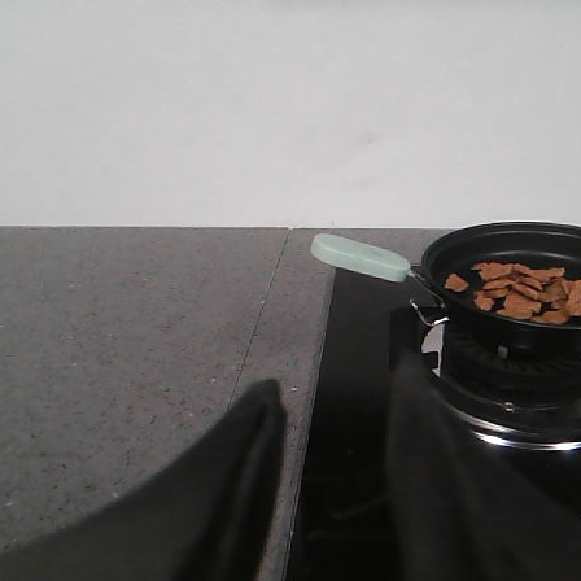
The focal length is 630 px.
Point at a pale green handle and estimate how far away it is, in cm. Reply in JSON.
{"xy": [340, 252], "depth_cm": 38.7}
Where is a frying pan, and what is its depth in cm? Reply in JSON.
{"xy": [538, 245], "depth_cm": 50.2}
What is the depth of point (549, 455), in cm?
39.6
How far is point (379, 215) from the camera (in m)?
0.72
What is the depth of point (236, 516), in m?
0.08
